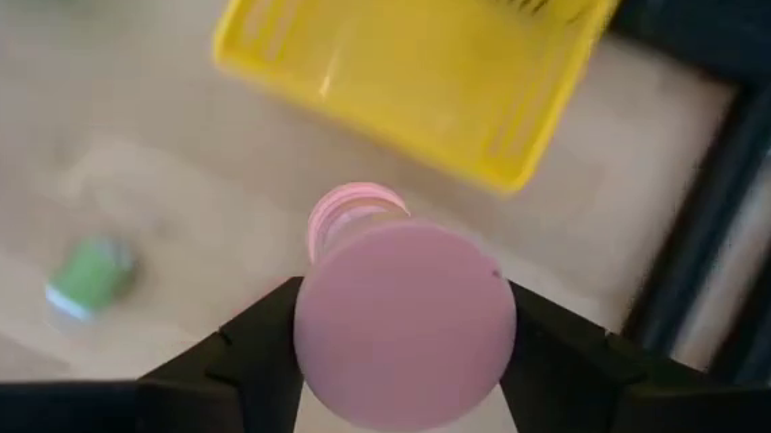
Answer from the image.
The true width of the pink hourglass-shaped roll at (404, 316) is 43 millimeters.
